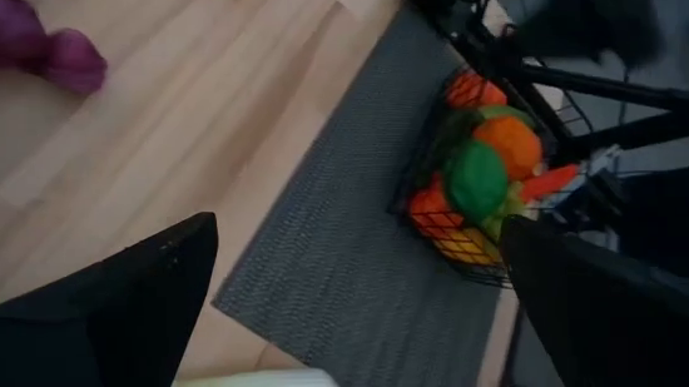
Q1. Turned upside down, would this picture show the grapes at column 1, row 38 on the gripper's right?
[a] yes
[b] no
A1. a

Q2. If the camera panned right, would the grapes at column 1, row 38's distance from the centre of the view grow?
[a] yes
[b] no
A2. a

